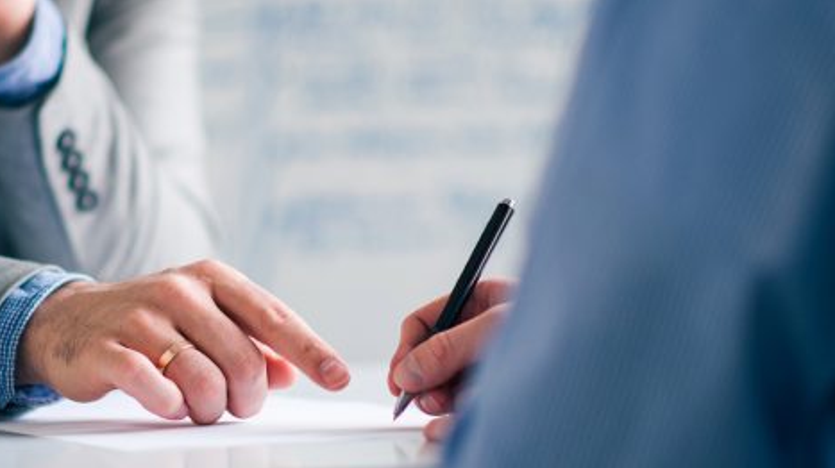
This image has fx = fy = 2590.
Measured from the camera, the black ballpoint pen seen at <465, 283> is 142.1cm away.
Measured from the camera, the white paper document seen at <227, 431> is 140.5cm away.
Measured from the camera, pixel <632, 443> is 104.1cm away.
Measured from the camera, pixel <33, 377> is 146.4cm away.
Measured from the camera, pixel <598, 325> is 103.9cm away.
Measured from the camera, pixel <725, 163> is 101.8cm away.
